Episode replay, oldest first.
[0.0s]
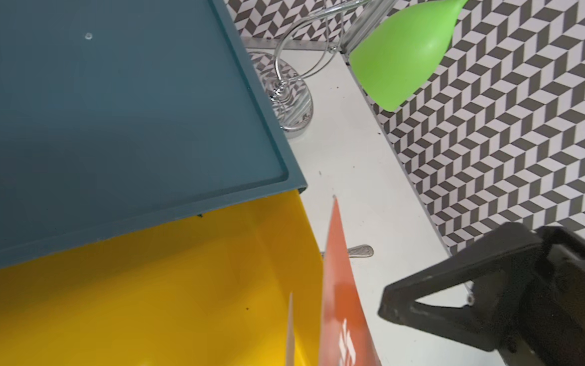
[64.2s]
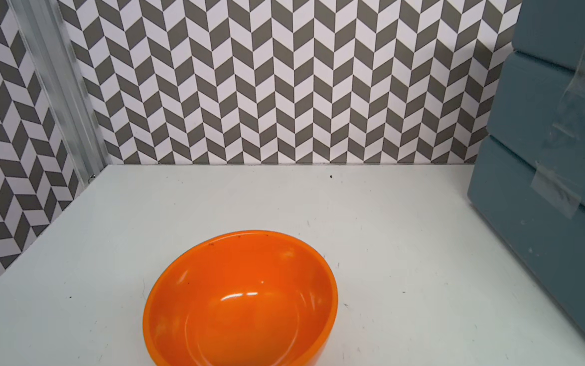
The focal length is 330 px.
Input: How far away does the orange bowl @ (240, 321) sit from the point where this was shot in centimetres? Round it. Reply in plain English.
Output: That's 25 cm.
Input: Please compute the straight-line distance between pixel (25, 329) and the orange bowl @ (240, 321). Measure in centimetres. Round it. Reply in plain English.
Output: Around 17 cm, point to point.
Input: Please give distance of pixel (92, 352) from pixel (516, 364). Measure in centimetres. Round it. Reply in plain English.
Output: About 30 cm.
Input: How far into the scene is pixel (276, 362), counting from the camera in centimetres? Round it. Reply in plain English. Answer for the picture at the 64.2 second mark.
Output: I'd say 22 cm.
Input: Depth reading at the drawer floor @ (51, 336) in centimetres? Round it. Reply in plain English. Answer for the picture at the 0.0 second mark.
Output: It's about 18 cm away.
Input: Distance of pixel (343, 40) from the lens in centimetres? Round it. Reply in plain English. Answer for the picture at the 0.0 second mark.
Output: The depth is 77 cm.
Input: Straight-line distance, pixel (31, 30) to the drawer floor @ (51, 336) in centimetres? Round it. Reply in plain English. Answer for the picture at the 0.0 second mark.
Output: Looks like 15 cm.
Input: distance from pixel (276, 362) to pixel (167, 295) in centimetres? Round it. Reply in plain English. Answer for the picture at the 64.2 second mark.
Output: Somewhere around 8 cm.
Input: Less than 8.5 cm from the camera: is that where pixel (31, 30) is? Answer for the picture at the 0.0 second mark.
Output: no
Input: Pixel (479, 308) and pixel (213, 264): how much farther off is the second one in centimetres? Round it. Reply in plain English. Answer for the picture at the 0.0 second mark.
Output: Roughly 6 cm.
